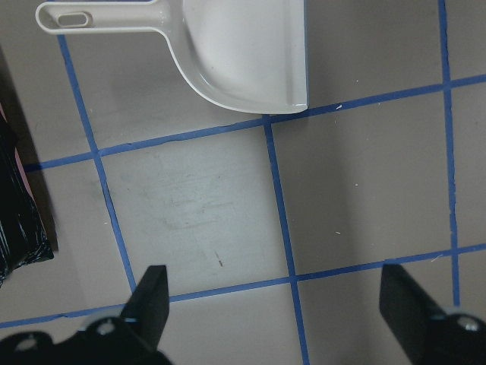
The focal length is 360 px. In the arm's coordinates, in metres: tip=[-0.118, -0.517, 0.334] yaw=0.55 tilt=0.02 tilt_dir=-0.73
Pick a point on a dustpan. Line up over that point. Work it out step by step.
Dustpan: pixel (238, 49)
Spot straight below the gripper: (261, 154)
Error right in the image ≈ -0.026 m
Error up in the image ≈ 0.135 m
Image right, in the arm's axes = (cos(yaw), sin(yaw)) = (cos(0.55), sin(0.55)) = (0.853, 0.523)
Image up, in the arm's axes = (-sin(yaw), cos(yaw)) = (-0.523, 0.853)
Move = error right × image right + error up × image up = -0.026 × (0.853, 0.523) + 0.135 × (-0.523, 0.853) = (-0.093, 0.102) m
Target = tip + move = (-0.118, -0.517) + (-0.093, 0.102) = (-0.211, -0.415) m
Distance to move = √((-0.093)² + 0.102²) = 0.138 m
Already lined up (within 0.02 m)? 0.138 ≥ 0.02, so no
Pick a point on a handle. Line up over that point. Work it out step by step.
Handle: pixel (107, 17)
Spot straight below the gripper: (261, 154)
Error right in the image ≈ -0.165 m
Error up in the image ≈ 0.163 m
Image right, in the arm's axes = (cos(yaw), sin(yaw)) = (cos(0.55), sin(0.55)) = (0.853, 0.523)
Image up, in the arm's axes = (-sin(yaw), cos(yaw)) = (-0.523, 0.853)
Move = error right × image right + error up × image up = -0.165 × (0.853, 0.523) + 0.163 × (-0.523, 0.853) = (-0.226, 0.053) m
Target = tip + move = (-0.118, -0.517) + (-0.226, 0.053) = (-0.344, -0.464) m
Distance to move = √((-0.226)² + 0.053²) = 0.232 m
Already lined up (within 0.02 m)? 0.232 ≥ 0.02, so no
